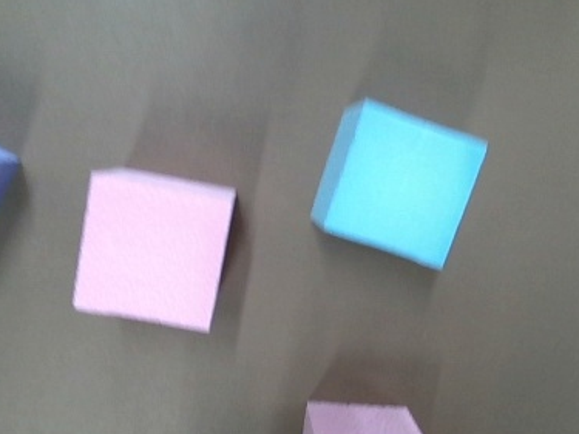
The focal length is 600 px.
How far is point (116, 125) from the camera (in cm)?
30.4
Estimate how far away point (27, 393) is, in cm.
32.4
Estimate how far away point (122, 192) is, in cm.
24.9
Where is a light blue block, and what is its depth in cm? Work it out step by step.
Pixel: (400, 172)
Opposite edges: (375, 247), (419, 119)
Apparent size = √((419 − 375)² + (247 − 119)²) = 135 px
Real size ≈ 6.0 cm
Distance = focal length × real size ÷ apparent size = 600 × 6.0 ÷ 135 = 26.7 cm
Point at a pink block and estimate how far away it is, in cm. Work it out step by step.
Pixel: (153, 241)
Opposite edges: (82, 236), (222, 260)
Apparent size = √((222 − 82)² + (260 − 236)²) = 142 px
Real size ≈ 5.9 cm
Distance = focal length × real size ÷ apparent size = 600 × 5.9 ÷ 142 = 24.9 cm
